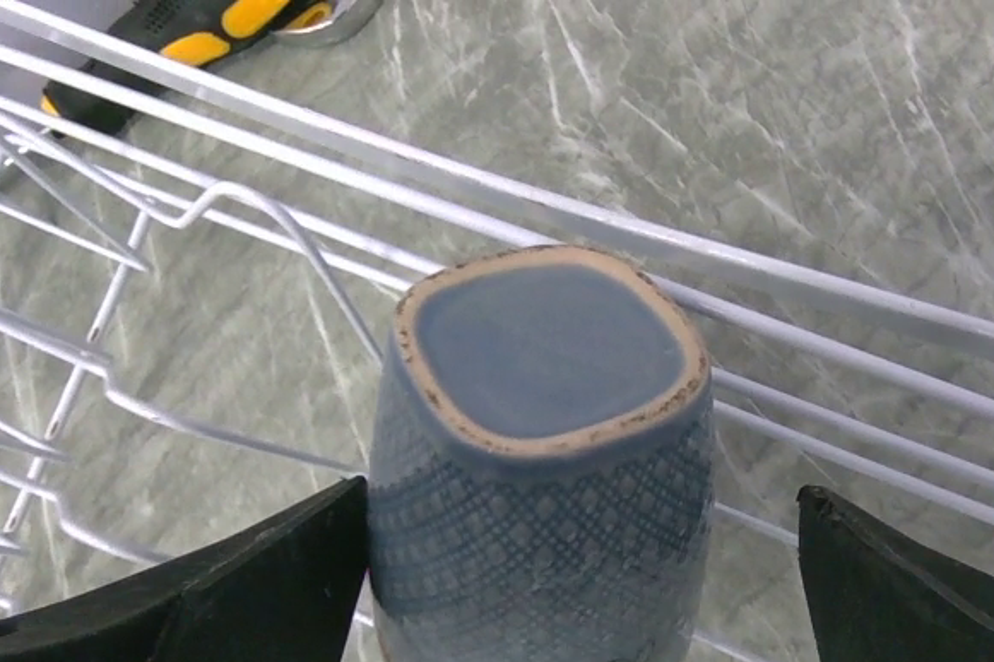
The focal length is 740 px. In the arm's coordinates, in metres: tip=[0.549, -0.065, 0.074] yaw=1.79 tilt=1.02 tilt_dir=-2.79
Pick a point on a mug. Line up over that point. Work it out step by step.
Mug: at (543, 418)
Spot straight below the gripper: (580, 500)
Offset right in the image ≈ 0.008 m, ignoring height (the point only appears left of the landing spot because of the viewpoint)
Offset up in the image ≈ 0.010 m
Image right, in the arm's axes = (cos(yaw), sin(yaw)) = (cos(1.79), sin(1.79)) = (-0.217, 0.976)
Image up, in the arm's axes = (-sin(yaw), cos(yaw)) = (-0.976, -0.217)
Move = offset right × image right + offset up × image up = 0.008 × (-0.217, 0.976) + 0.010 × (-0.976, -0.217) = (-0.011, 0.006) m
New position = tip + move = (0.549, -0.065) + (-0.011, 0.006) = (0.538, -0.059) m
Length of the move = √((-0.011)² + 0.006²) = 0.013 m
Lined up before moving (within 0.02 m)? 0.013 < 0.02, so yes
